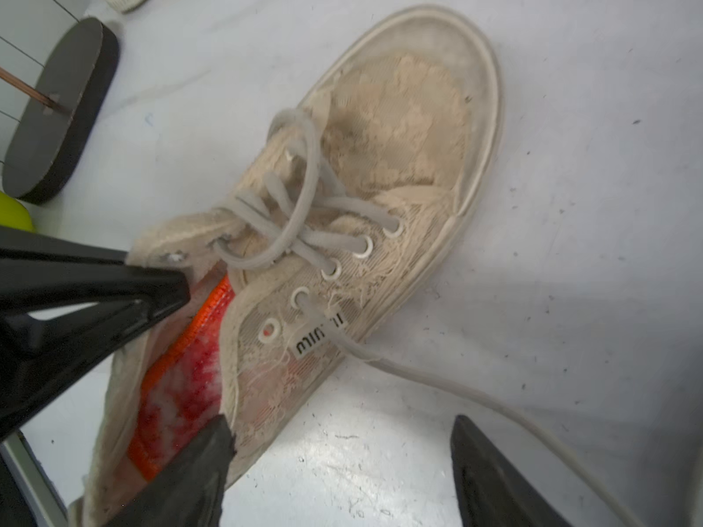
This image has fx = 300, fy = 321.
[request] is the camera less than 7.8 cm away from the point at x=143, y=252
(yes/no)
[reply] no
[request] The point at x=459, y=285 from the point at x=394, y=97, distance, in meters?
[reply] 0.096 m
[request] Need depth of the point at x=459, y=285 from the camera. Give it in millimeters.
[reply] 161 mm
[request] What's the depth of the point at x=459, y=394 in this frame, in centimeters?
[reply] 14.8 cm
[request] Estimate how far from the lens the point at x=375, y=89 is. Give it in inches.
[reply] 5.8 in
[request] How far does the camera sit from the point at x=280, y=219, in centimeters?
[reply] 12.2 cm
